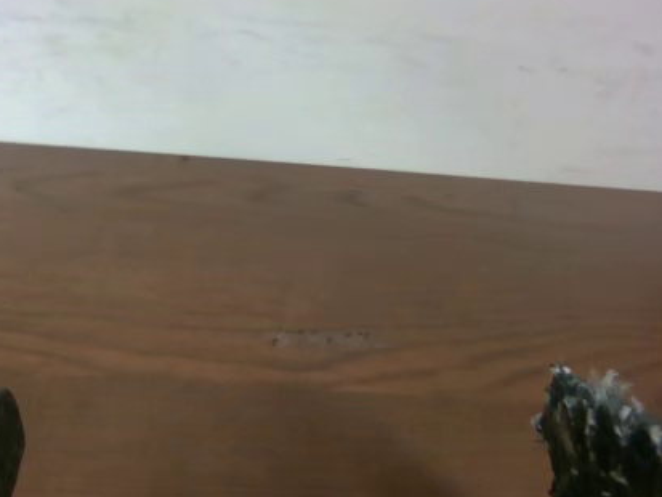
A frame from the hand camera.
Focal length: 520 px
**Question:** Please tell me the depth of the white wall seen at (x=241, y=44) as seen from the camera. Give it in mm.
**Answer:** 542 millimeters.

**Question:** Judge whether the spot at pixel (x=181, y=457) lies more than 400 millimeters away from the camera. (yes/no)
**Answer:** no

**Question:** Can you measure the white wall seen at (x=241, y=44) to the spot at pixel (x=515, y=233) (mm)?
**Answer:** Best guess: 343 millimeters.

